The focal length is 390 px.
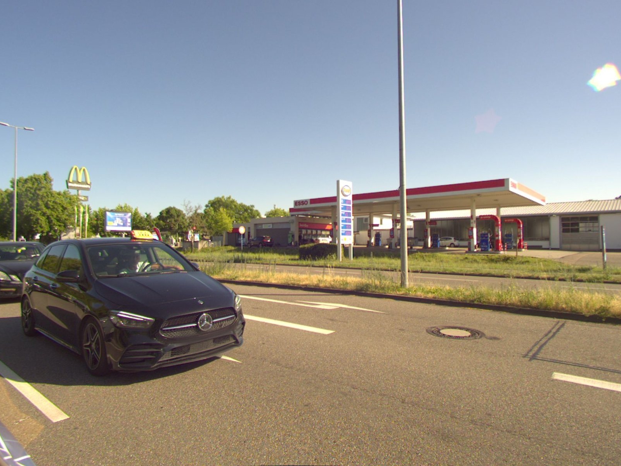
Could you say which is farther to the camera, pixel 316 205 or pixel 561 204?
pixel 561 204

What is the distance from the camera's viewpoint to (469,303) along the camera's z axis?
825 cm

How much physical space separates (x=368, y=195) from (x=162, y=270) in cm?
3448

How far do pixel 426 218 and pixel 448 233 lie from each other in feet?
13.9

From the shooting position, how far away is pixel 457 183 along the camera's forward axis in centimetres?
3384

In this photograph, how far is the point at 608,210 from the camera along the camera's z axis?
45819 millimetres

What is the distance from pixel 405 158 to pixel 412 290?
3.24 meters

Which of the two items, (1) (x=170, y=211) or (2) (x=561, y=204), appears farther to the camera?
(1) (x=170, y=211)

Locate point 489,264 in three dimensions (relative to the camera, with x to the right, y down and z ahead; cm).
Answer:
(1151, 194, 2532)

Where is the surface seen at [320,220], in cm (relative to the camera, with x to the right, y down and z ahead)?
(145, -180, 5904)

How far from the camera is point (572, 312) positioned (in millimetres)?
7091

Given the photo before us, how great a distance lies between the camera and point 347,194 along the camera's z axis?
31.9 metres

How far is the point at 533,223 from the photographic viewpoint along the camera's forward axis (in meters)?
50.9

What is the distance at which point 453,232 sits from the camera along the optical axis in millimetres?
57318

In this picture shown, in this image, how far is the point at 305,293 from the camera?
10385 mm

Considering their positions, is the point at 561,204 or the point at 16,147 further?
the point at 561,204

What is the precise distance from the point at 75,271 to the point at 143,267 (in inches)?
40.1

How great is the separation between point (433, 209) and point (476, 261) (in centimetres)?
1922

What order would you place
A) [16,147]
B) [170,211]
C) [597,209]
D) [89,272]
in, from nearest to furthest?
[89,272] → [16,147] → [597,209] → [170,211]

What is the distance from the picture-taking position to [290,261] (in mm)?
33660

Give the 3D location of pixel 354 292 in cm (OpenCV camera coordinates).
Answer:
(112, 150, 997)

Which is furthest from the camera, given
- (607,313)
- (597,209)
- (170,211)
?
(170,211)

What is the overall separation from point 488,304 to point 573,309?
55.1 inches
